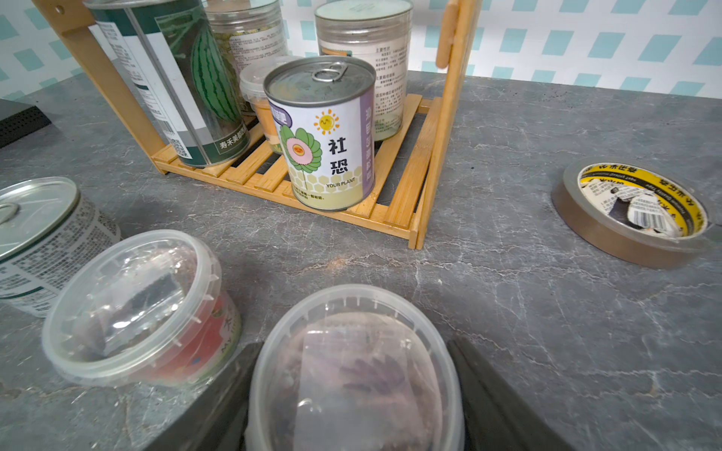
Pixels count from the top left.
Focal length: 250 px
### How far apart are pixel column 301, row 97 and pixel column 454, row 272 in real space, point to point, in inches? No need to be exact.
6in

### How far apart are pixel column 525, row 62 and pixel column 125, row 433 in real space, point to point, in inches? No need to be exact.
23in

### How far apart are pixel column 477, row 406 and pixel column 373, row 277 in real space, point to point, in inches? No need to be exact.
5in

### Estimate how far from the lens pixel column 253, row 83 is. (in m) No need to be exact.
0.23m

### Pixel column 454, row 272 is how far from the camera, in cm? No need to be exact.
19cm

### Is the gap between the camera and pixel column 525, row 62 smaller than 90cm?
Yes

